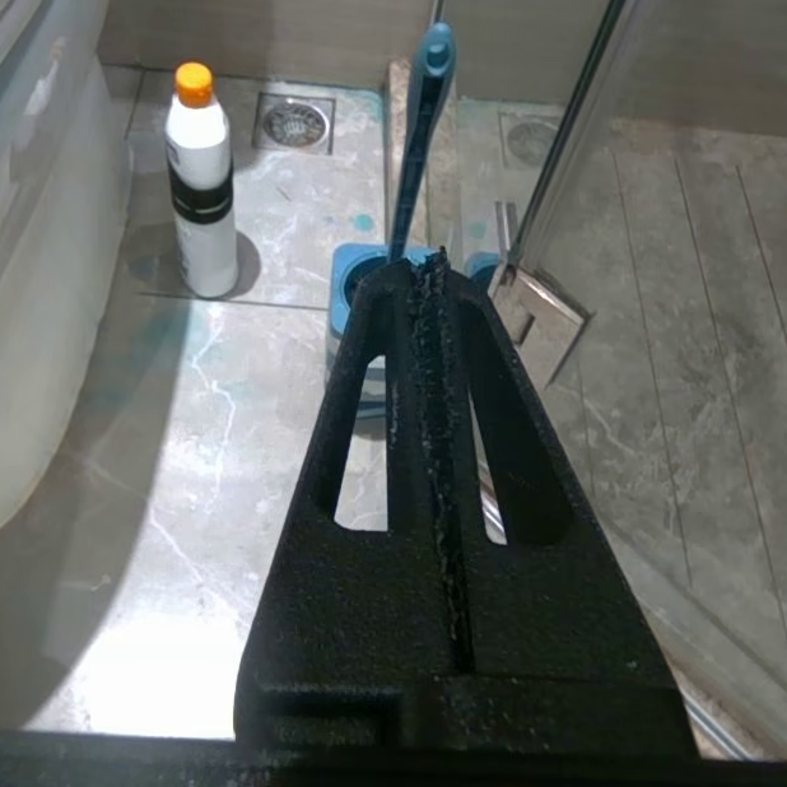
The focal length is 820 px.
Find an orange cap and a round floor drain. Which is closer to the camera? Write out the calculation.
Orange cap: at (190, 75), depth ≈ 70.6 cm
Round floor drain: at (292, 122), depth ≈ 106.7 cm
Comparison: 70.6 < 106.7
Closer: orange cap
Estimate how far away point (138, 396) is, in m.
0.832
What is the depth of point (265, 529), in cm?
76.6
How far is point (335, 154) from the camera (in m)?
1.050
